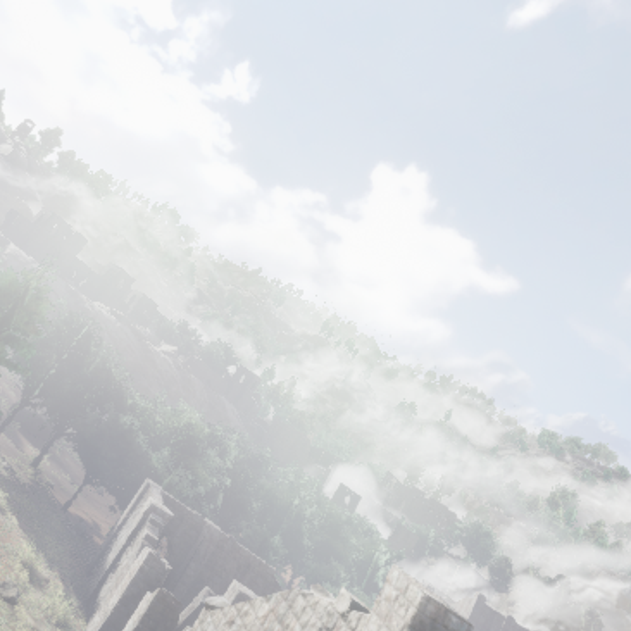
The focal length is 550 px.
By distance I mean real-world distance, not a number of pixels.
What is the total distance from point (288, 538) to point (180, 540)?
1154 inches

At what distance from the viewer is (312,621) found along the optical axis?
15.4 m

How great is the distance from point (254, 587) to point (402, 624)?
31.9m

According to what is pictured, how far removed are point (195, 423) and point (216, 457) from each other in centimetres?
345

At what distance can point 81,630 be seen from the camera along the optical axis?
30.7m

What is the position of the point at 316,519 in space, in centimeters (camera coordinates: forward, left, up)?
(6503, 55, -2147)

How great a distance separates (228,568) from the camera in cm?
4056

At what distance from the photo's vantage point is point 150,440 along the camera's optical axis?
4972 cm

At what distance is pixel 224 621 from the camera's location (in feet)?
63.0

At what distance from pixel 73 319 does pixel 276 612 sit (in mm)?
35504

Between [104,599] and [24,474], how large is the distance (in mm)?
16999

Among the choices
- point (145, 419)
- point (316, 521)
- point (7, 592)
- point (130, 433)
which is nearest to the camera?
point (7, 592)

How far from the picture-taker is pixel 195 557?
39.2m

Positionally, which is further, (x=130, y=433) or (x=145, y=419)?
(x=145, y=419)

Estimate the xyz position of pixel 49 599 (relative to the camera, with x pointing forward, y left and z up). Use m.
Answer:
(29.71, 13.90, -14.25)

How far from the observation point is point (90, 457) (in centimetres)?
4479

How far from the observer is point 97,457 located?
44.9 m

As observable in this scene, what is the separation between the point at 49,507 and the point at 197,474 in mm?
12932

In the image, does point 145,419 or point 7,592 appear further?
point 145,419

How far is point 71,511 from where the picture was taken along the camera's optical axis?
4607 centimetres

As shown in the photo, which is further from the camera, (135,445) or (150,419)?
(150,419)

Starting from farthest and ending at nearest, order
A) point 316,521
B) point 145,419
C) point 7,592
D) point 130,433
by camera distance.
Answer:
point 316,521 > point 145,419 > point 130,433 > point 7,592

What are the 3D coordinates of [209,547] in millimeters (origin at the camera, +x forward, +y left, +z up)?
(39636, 7494, -15162)
